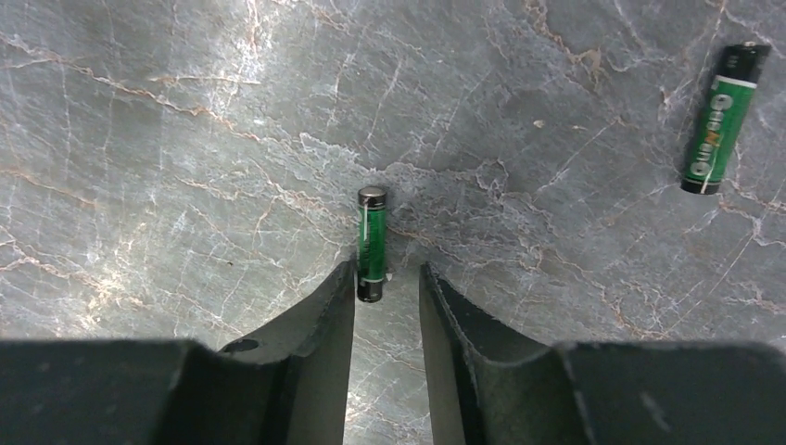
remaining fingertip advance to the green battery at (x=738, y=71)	2.4 cm
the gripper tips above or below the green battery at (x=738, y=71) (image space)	Below
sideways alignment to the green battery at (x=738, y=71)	Right 10.1 cm
